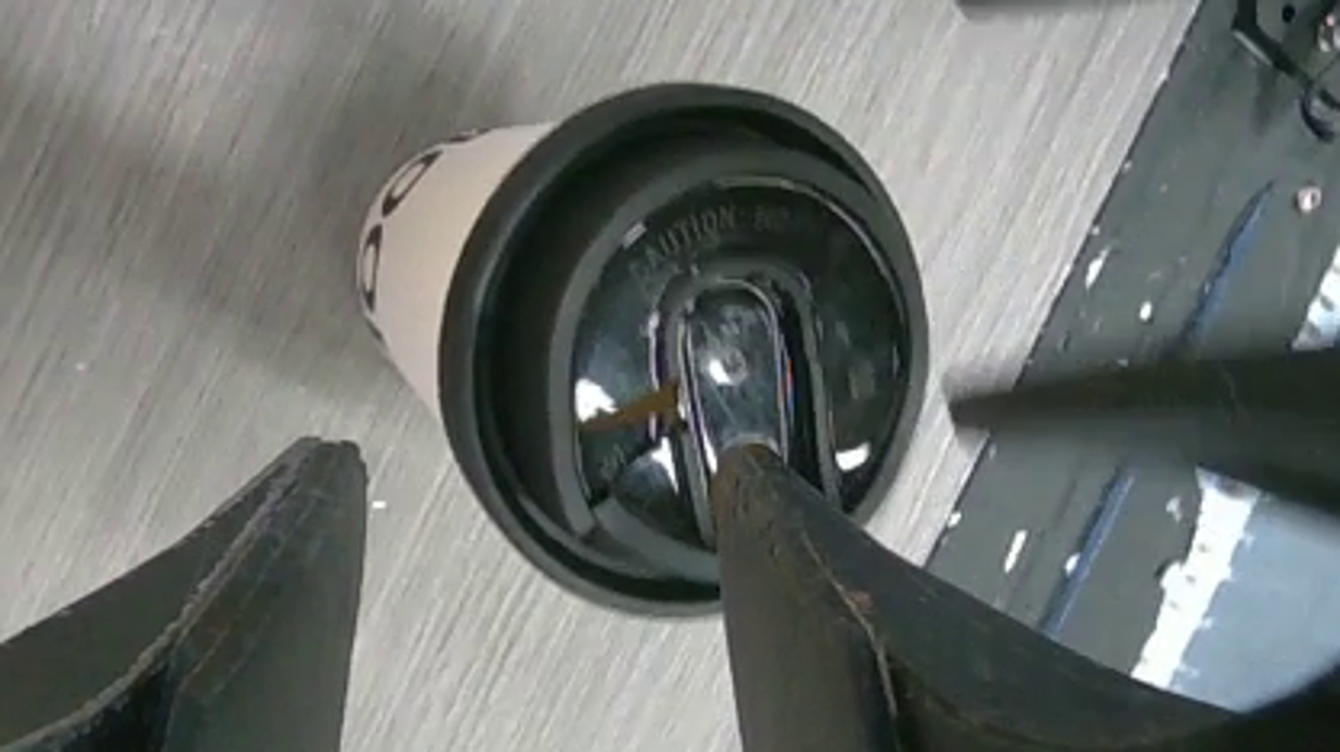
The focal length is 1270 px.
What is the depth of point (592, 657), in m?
0.348
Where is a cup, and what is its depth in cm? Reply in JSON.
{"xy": [631, 290], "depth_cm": 19.2}
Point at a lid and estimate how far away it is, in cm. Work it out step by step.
Position in the image: (708, 300)
Edges: (674, 579), (745, 131)
Size in pixels = sqrt((745 - 674)^2 + (579 - 131)^2) = 454 px
True size ≈ 7.1 cm
Distance = focal length * true size / size in pixels = 1270 * 7.1 / 454 = 19.9 cm
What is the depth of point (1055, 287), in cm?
39.2
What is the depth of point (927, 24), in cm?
35.3
